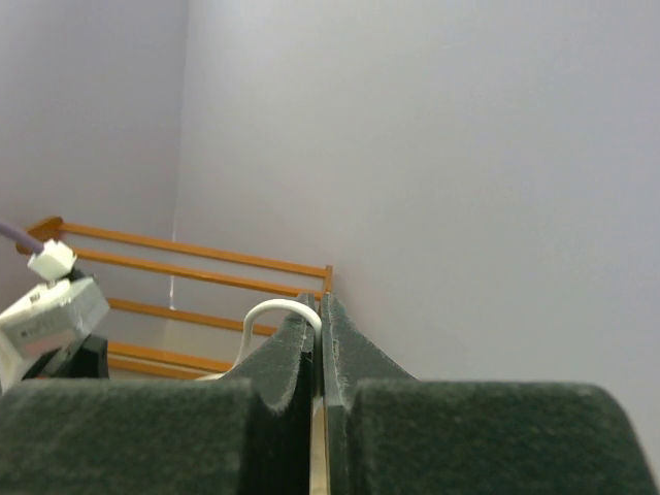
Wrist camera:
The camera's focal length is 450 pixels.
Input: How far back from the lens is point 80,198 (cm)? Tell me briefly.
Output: Point 80,198 sits about 83.2 cm away.
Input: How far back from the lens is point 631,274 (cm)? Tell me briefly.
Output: Point 631,274 sits about 55.6 cm away.
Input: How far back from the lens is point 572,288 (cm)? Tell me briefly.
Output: Point 572,288 sits about 59.5 cm away.
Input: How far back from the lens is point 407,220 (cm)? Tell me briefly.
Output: Point 407,220 sits about 70.6 cm away.
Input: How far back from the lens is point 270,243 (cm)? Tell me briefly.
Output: Point 270,243 sits about 87.9 cm away.
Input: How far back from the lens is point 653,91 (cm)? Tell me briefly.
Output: Point 653,91 sits about 50.7 cm away.
